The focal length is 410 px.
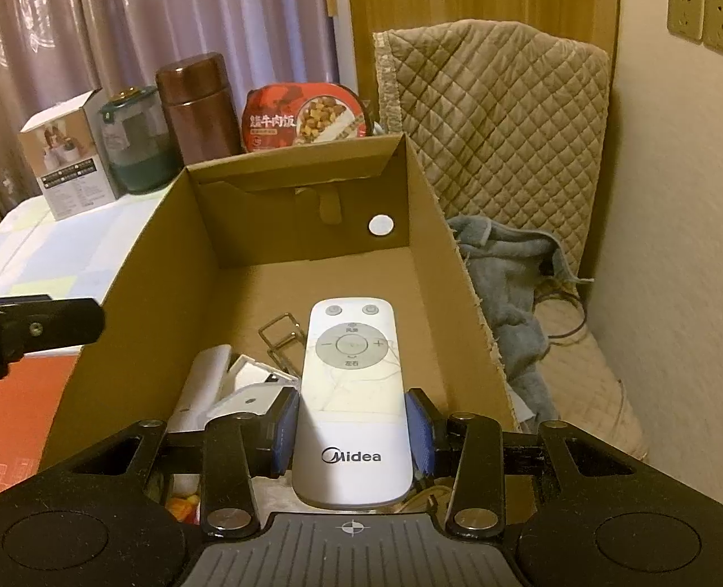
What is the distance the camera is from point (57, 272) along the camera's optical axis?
49.0 cm

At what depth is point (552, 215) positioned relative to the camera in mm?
729

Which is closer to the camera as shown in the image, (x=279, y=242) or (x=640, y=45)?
(x=279, y=242)

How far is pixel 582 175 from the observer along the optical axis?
2.246ft

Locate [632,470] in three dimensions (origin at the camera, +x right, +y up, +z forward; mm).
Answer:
(52, -34, 64)

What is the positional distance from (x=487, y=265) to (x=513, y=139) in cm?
22.6

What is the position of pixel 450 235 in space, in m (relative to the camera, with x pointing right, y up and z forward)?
(0.052, 0.034, 0.242)

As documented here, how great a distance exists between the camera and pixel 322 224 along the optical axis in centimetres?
41.7

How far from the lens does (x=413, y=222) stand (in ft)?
1.299

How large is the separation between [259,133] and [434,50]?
0.299 m

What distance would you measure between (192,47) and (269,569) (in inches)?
62.77

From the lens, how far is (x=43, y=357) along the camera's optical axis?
1.225ft

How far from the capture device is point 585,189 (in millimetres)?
700

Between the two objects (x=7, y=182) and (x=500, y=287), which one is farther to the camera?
(x=7, y=182)

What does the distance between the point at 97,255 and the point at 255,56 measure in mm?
1076

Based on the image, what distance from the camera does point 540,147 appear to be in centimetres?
65.8

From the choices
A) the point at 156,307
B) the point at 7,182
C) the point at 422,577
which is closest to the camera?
the point at 422,577

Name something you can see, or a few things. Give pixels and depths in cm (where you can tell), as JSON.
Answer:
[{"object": "cardboard box", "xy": [423, 200]}, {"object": "white tube", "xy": [200, 380], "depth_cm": 32.3}, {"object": "white remote", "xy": [351, 390], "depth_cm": 14.5}]
